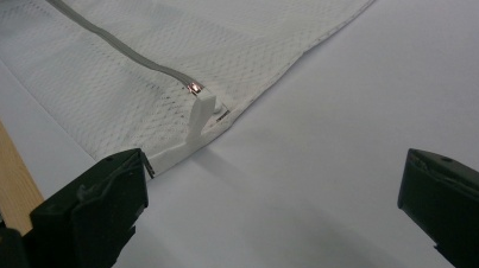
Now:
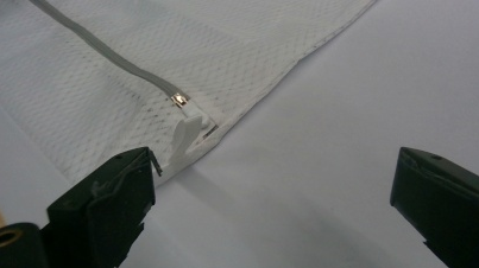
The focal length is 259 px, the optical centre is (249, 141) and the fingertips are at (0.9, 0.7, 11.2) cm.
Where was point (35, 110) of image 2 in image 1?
[66, 103]
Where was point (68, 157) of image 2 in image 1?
[96, 141]
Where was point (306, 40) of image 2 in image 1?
[311, 34]
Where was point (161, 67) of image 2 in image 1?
[177, 62]
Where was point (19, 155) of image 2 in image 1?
[53, 141]
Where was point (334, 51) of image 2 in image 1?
[337, 43]
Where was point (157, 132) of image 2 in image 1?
[175, 115]
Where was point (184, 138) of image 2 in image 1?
[200, 116]
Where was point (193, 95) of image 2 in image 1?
[206, 84]
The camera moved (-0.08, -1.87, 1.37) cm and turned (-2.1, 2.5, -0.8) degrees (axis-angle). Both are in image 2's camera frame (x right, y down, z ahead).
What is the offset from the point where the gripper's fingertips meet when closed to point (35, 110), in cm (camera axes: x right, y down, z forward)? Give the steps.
Match in image 1: (66, 103)
Lens distortion: small
With the camera's turn undone = (66, 103) rotated by (2.1, -2.5, 0.8) degrees = (48, 89)
Disparity in y = 89 − 110 = -21 px
Pixels from centre = 89 − 141 = -52 px
Depth = (focal length × move down − pixels from centre × move ahead) ÷ disparity = (259 × (-1.87) − (-52) × 1.37) ÷ (-21) = (-484.33 − (-71.24)) ÷ (-21) = -413.09 ÷ (-21) = 19.7 cm
Right of the camera = (x − centre x) × depth ÷ focal length = (35 − 249) × 19.7 ÷ 259 = -16.3 cm
Down from the camera = (y − centre y) × depth ÷ focal length = (110 − 141) × 19.7 ÷ 259 = -2.4 cm
From the fingertips = (right, down, depth) − fingertips = (-16.3, -2.4, 19.7) − (0.9, 0.7, 11.2) = (-17.2, -3.1, 8.5) cm
Between the fingers? no
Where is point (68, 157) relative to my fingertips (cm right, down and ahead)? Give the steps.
Match in image 1: (96, 141)
Lens distortion: small
With the camera's turn undone = (96, 141) rotated by (2.1, -2.5, 0.8) degrees = (80, 129)
Disparity in y = 129 − 157 = -28 px
Pixels from centre = 129 − 141 = -12 px
Depth = (focal length × move down − pixels from centre × move ahead) ÷ disparity = (259 × (-1.87) − (-12) × 1.37) ÷ (-28) = (-484.33 − (-16.44)) ÷ (-28) = -467.89 ÷ (-28) = 16.7 cm
Right of the camera = (x − centre x) × depth ÷ focal length = (68 − 249) × 16.7 ÷ 259 = -11.7 cm
Down from the camera = (y − centre y) × depth ÷ focal length = (157 − 141) × 16.7 ÷ 259 = 1.0 cm
From the fingertips = (right, down, depth) − fingertips = (-11.7, 1.0, 16.7) − (0.9, 0.7, 11.2) = (-12.6, 0.3, 5.5) cm
Between the fingers? no
